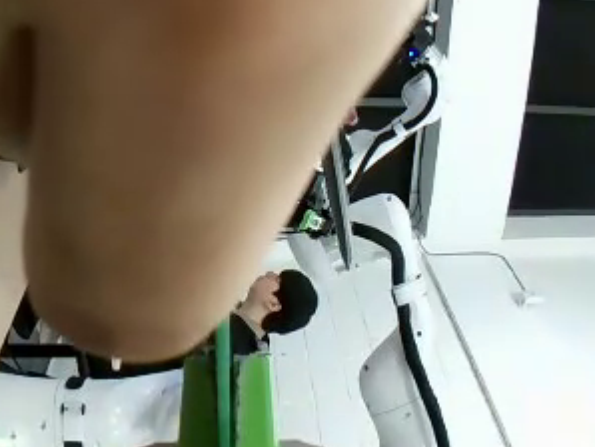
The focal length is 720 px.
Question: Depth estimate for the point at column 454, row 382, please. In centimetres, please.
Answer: 404.5 cm

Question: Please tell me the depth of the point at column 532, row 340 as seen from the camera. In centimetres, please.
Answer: 436.2 cm

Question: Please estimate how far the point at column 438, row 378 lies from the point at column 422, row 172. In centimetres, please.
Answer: 167.3 cm

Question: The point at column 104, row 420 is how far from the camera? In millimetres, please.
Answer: 936 mm

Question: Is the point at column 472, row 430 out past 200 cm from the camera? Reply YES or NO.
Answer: YES

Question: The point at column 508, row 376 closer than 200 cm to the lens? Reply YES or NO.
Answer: NO

